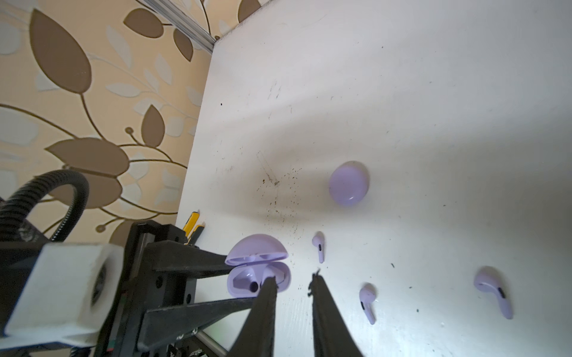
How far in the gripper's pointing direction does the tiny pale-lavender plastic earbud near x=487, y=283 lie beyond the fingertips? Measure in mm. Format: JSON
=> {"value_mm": 48}
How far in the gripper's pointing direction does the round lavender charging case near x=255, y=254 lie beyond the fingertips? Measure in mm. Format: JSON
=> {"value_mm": 45}
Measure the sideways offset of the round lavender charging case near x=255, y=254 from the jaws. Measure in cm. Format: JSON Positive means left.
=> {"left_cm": 2.6}
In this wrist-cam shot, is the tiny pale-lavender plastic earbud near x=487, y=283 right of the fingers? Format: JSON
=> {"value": true}
